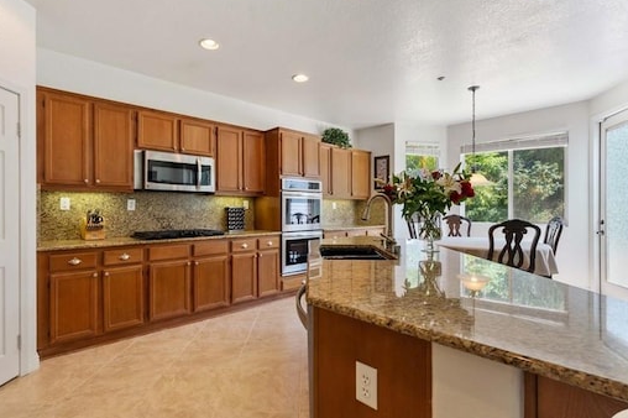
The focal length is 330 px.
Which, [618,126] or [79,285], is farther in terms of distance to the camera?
[618,126]

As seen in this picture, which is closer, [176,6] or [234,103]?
[176,6]

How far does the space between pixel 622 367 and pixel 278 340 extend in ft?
8.95

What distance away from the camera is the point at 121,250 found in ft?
9.55

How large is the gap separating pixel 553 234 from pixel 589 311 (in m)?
3.81

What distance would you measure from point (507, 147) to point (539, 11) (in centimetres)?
324

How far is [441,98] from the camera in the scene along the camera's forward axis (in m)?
4.62

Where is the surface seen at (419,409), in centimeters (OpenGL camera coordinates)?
(26, -49, -80)

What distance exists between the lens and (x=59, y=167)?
2792mm

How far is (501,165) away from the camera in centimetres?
567

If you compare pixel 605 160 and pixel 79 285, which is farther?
pixel 605 160

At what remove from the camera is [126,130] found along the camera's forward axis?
3.24 meters

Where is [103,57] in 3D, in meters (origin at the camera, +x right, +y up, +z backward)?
(-2.08, 1.48, -3.18)

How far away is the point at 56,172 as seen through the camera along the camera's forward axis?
277cm

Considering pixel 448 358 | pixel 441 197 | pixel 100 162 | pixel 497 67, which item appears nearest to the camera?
pixel 448 358

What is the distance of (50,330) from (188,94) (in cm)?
292

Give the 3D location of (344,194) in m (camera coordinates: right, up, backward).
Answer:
(0.49, 0.22, -5.61)

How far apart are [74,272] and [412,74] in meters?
3.87

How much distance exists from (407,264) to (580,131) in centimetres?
479

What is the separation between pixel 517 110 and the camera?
17.4ft

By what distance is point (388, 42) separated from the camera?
3.07 meters

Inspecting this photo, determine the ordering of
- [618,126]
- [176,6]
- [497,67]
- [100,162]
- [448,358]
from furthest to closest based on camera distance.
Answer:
1. [618,126]
2. [497,67]
3. [100,162]
4. [176,6]
5. [448,358]

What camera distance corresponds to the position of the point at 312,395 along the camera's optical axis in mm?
1100
